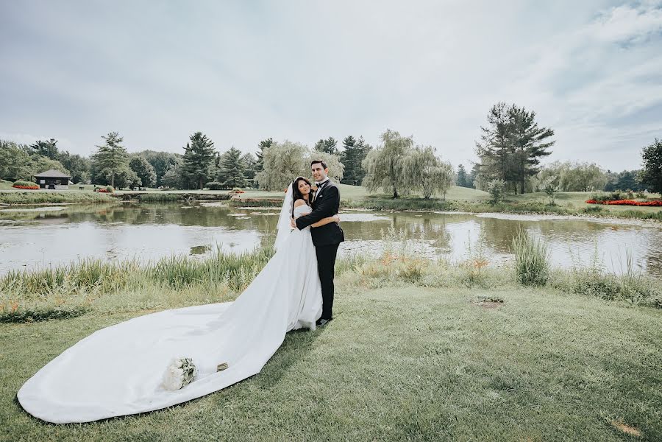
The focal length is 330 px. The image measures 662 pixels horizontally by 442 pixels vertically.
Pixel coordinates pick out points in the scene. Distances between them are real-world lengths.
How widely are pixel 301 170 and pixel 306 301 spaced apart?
36.1m

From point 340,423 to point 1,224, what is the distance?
79.4 ft

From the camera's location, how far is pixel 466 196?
128 feet

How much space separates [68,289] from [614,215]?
3077cm

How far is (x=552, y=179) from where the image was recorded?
40.3 meters

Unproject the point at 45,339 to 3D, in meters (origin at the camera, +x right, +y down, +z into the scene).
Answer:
(-3.63, 1.51, 4.18)

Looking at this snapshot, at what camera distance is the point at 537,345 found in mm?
3758

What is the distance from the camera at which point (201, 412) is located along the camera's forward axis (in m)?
2.75

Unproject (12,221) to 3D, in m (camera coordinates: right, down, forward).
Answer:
(-19.27, 0.02, 19.84)

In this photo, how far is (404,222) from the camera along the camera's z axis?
75.0ft

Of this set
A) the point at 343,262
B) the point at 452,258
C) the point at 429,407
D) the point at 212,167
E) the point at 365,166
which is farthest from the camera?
the point at 212,167

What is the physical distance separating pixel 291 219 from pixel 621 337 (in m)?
4.35

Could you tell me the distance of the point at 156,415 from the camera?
107 inches

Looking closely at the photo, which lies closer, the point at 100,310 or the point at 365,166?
the point at 100,310

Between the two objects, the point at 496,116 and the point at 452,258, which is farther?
the point at 496,116

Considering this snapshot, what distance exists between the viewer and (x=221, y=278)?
7.66m

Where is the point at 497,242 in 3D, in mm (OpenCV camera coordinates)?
(7376, 961, 14539)

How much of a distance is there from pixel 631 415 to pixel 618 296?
4.33 meters

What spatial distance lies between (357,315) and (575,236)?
1600cm

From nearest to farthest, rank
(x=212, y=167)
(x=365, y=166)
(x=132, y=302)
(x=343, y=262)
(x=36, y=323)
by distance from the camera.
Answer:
(x=36, y=323) < (x=132, y=302) < (x=343, y=262) < (x=365, y=166) < (x=212, y=167)

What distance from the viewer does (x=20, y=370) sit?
3361 millimetres

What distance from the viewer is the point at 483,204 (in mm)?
31547

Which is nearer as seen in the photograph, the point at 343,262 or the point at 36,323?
the point at 36,323
